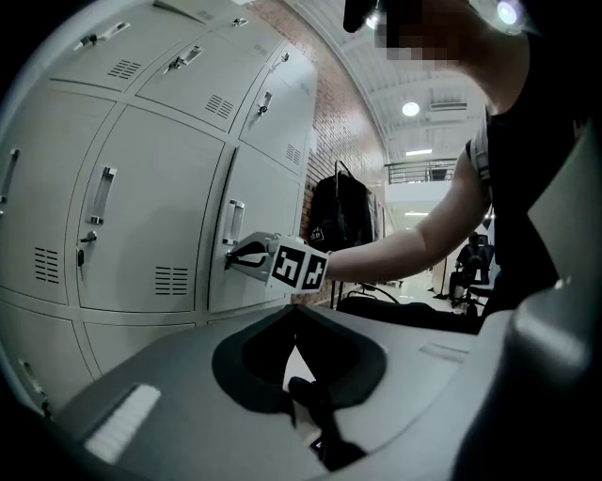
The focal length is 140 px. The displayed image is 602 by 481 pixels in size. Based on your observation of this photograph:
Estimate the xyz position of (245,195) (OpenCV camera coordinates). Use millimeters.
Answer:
(-155, -120, 362)

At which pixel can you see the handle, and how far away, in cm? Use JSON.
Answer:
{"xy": [232, 222], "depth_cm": 34.2}

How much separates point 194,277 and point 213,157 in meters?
0.286

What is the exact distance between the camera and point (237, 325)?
6.6 cm

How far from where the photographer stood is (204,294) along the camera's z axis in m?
0.285

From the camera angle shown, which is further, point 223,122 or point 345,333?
point 223,122

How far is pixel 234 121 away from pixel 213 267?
0.392m

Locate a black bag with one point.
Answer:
[341,210]

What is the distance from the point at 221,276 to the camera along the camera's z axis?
32.3 centimetres

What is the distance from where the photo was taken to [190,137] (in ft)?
0.757

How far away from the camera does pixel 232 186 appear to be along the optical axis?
1.087 ft

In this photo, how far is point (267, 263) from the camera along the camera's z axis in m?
0.266

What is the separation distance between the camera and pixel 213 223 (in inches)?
11.84

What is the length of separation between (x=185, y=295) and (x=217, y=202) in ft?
0.746

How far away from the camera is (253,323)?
0.234 ft

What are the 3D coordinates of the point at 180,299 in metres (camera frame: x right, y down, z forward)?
(-0.265, 0.130, 0.240)

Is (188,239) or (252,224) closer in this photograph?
(188,239)

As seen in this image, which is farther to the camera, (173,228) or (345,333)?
(173,228)

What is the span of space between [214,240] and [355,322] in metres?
0.341
